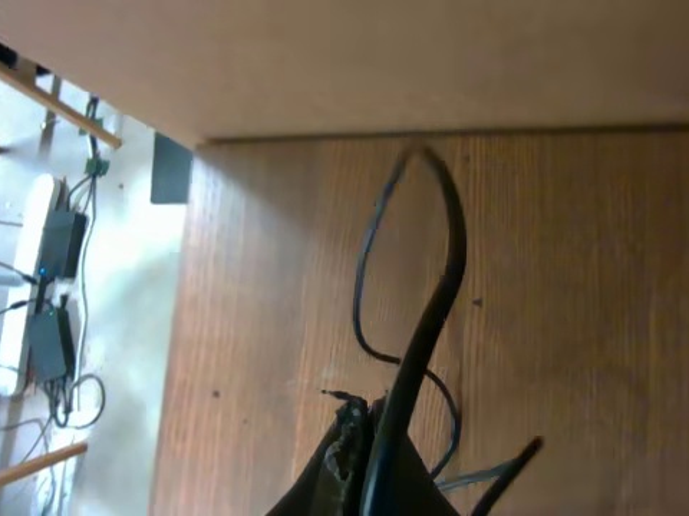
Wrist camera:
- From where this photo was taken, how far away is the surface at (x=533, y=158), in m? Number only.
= 0.265
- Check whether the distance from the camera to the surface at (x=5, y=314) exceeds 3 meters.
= no
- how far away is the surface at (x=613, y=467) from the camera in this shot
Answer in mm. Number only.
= 226
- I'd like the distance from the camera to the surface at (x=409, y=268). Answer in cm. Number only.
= 27.7
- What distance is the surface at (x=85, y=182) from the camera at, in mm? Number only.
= 1540
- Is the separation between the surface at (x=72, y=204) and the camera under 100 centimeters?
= no
